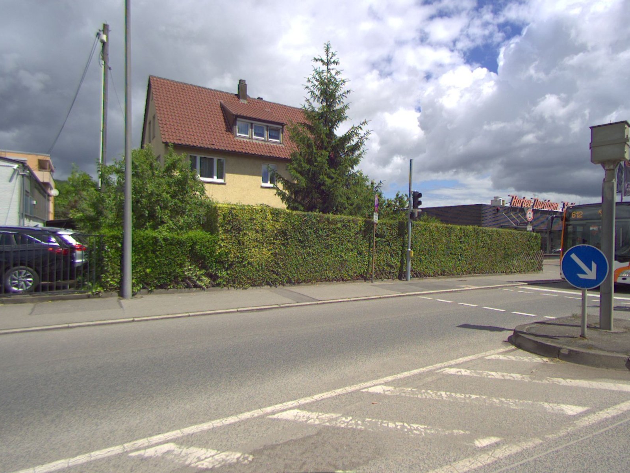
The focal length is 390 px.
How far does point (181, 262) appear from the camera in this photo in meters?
9.89

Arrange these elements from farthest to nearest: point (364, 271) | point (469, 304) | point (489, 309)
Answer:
point (364, 271), point (469, 304), point (489, 309)

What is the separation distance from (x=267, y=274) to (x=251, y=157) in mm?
14835

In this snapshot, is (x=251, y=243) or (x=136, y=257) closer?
(x=136, y=257)

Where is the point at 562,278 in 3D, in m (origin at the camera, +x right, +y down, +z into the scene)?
(3.65, 0.60, 5.60)

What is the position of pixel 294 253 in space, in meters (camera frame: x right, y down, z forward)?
(-0.59, 0.47, 11.54)

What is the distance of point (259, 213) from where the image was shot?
10.9 metres

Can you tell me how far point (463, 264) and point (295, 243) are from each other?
832cm

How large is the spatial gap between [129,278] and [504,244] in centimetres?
1555

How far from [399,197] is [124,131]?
66.5ft

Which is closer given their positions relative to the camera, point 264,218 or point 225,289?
point 225,289

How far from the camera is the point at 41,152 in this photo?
47.1 meters

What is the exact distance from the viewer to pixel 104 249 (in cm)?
897

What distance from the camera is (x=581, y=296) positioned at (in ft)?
34.9

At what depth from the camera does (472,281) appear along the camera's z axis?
44.3ft

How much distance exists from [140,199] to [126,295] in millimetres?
2137

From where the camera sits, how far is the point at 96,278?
9286 millimetres

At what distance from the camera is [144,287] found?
30.9ft

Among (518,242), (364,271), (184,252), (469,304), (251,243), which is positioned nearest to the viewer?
(469,304)

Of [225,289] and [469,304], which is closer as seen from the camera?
[469,304]

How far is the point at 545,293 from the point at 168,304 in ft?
33.5

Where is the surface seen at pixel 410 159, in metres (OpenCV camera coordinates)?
(3.42, -2.65, 13.78)

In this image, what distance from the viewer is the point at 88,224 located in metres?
9.59
